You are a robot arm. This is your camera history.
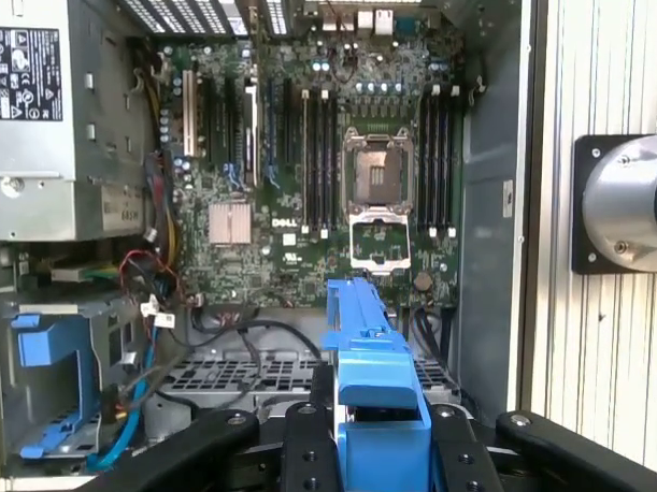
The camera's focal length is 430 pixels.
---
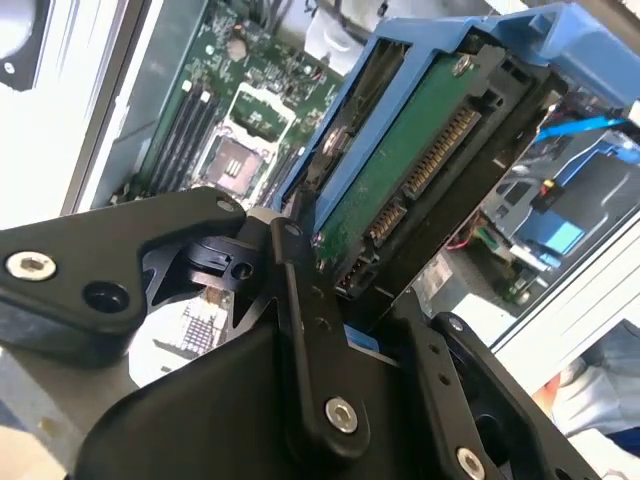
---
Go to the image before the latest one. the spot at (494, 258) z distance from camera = 38.2cm.
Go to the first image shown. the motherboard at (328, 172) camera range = 46.2cm.
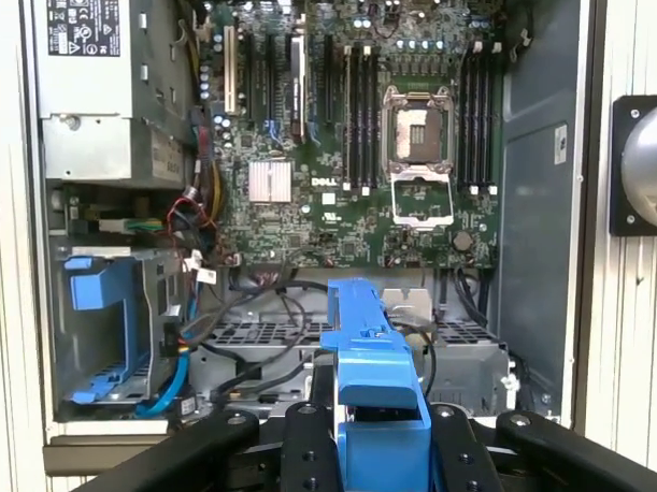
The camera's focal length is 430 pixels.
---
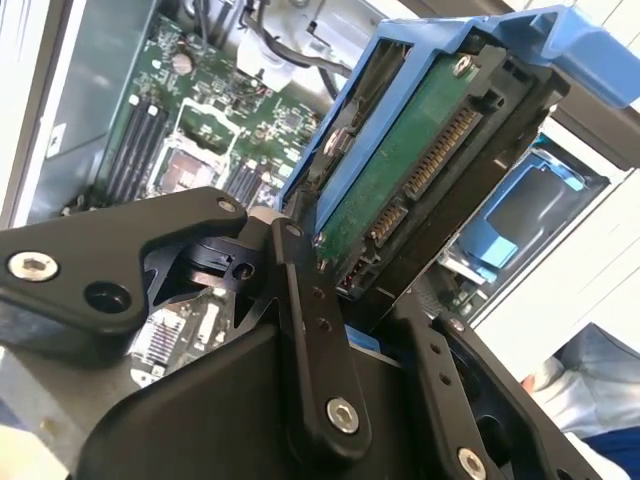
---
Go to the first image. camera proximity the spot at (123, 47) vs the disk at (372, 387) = The disk at (372, 387).
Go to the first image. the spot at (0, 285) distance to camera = 32.5cm.
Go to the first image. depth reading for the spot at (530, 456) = 10.3cm.
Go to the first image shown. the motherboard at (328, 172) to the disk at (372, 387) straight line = 37.5cm.
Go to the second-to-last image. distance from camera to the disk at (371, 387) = 10.4cm.
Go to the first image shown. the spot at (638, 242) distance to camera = 44.5cm.
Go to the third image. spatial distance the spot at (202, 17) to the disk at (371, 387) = 42.2cm.
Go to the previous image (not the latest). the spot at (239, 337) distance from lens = 42.6cm.
